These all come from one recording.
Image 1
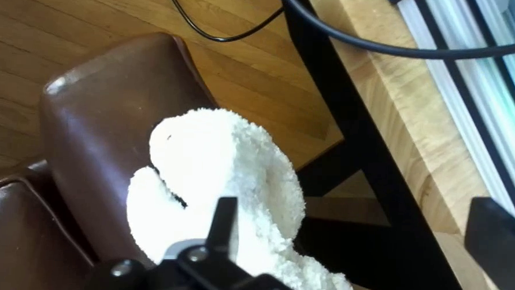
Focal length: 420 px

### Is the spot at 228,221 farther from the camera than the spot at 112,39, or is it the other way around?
the spot at 112,39

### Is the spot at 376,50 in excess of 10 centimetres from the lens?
yes

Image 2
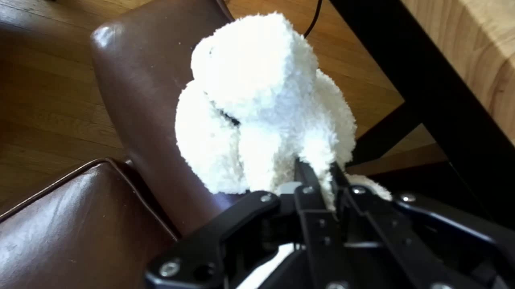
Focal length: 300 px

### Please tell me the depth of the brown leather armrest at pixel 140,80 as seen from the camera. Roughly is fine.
about 20 centimetres

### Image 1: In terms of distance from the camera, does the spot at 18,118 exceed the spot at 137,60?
yes

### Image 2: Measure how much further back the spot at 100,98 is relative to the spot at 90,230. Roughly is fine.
about 49 centimetres

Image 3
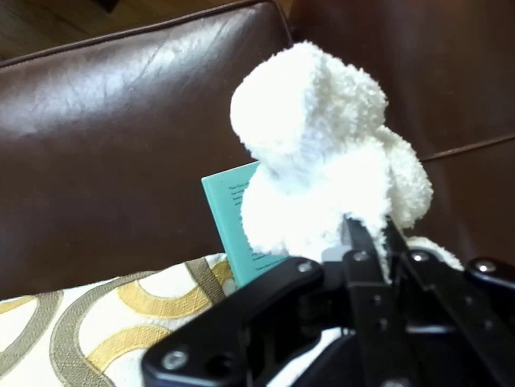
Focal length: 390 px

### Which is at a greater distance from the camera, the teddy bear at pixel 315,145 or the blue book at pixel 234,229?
the blue book

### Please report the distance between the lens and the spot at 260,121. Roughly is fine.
about 15 centimetres

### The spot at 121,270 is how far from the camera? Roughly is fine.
about 45 centimetres

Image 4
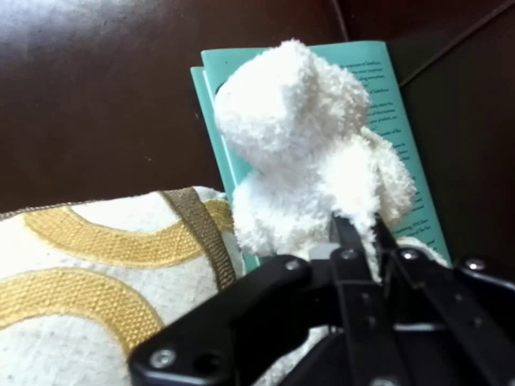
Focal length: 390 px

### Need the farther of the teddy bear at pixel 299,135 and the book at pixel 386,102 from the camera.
the book

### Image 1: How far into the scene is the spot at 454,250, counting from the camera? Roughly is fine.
about 30 centimetres

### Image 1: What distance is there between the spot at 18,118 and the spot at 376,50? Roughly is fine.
about 81 centimetres

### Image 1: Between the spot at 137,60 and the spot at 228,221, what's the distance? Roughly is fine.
about 20 centimetres

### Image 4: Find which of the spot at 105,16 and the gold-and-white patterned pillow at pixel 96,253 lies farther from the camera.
the spot at 105,16

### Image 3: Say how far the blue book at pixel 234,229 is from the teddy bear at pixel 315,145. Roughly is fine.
about 26 centimetres

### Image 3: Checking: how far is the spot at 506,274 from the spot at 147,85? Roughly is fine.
about 43 centimetres

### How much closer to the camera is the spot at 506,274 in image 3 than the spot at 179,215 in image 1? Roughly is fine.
15 centimetres

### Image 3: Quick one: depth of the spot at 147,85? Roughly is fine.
about 46 centimetres

